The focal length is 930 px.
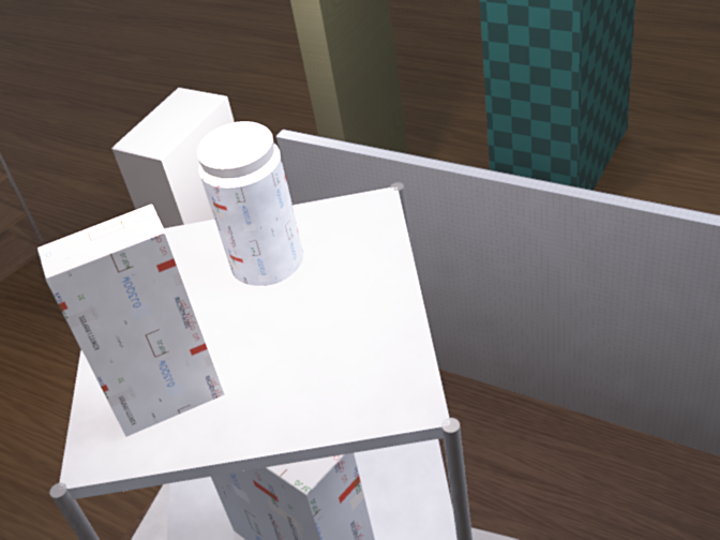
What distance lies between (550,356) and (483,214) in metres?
0.298

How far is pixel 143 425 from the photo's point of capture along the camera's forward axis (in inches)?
30.18

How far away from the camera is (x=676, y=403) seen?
149.0 centimetres

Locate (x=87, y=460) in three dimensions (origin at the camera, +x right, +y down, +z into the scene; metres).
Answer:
(-0.224, 0.157, 0.755)

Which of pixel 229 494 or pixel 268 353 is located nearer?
pixel 268 353

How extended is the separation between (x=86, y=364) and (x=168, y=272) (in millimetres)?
204

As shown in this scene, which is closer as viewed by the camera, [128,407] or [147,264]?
[147,264]

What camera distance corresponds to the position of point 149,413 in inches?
29.95

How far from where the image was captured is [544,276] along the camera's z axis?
4.739ft

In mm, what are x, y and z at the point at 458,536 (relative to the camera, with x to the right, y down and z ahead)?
(87, 238, 832)

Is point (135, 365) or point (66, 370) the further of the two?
point (66, 370)

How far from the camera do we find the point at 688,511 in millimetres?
1305

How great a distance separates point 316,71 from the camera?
2.380 metres

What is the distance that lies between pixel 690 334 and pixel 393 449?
1.802 ft

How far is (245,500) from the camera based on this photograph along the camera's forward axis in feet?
3.026

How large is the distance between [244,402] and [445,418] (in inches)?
6.66

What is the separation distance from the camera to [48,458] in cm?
241.7

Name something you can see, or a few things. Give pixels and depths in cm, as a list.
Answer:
- jar (251,203): 80.5 cm
- box (133,318): 69.6 cm
